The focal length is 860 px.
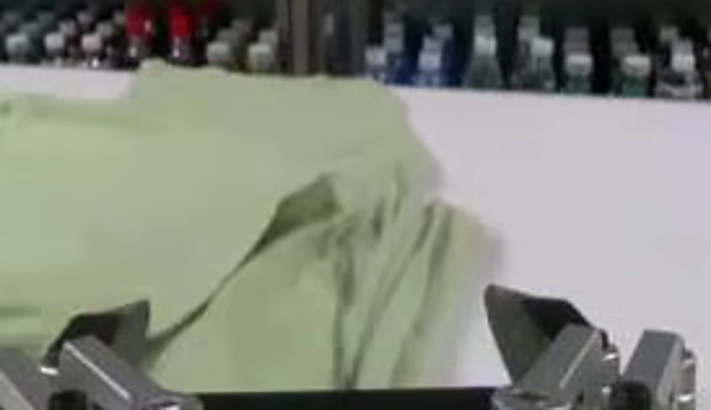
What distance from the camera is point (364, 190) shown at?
44.9 cm

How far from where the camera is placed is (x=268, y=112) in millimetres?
540

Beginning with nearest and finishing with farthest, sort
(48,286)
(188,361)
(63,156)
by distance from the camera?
1. (188,361)
2. (48,286)
3. (63,156)

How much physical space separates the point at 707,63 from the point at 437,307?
105.2 centimetres

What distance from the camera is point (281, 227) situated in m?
0.426

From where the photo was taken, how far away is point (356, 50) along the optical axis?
1302 millimetres

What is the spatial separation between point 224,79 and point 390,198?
19.7cm

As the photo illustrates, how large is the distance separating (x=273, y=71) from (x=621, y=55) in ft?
1.735

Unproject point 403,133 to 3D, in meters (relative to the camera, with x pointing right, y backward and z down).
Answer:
(0.028, -0.511, -0.043)

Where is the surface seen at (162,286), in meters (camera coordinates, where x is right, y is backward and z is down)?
(-0.085, -0.377, 0.035)

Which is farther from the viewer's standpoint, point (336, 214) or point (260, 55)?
point (260, 55)

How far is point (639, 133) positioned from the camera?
1.691 ft

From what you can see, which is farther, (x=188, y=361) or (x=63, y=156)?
(x=63, y=156)

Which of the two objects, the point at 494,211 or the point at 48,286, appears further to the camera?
the point at 494,211

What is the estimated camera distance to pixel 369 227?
0.420 meters

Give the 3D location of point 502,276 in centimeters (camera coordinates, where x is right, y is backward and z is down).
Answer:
(6.4, -39.0, 3.1)

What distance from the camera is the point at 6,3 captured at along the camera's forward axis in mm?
1579

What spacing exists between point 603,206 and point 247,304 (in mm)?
191

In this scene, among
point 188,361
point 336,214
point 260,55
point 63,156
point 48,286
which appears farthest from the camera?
point 260,55

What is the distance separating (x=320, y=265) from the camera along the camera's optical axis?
15.38 inches

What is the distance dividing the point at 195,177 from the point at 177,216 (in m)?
0.041

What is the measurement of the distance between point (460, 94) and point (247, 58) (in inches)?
34.70

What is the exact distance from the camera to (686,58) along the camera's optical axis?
1242mm
